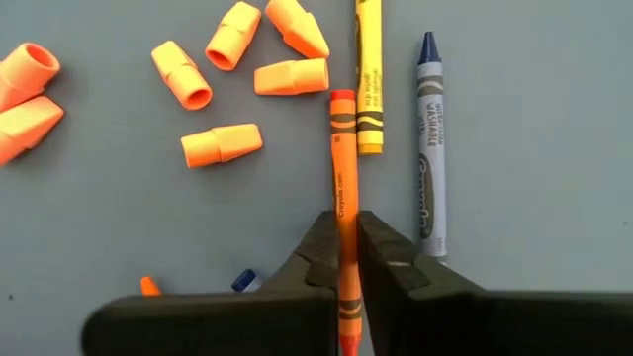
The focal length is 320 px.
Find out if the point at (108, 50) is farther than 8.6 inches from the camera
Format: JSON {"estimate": false}
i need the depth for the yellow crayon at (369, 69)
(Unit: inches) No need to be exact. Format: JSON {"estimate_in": 4}
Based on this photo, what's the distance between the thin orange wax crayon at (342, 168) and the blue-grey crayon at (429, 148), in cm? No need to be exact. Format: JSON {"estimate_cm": 3}
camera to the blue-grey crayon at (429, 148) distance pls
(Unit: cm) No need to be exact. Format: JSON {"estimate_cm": 11}
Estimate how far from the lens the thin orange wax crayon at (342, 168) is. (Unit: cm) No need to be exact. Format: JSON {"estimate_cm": 10}
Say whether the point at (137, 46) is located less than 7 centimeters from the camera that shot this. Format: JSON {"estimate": false}
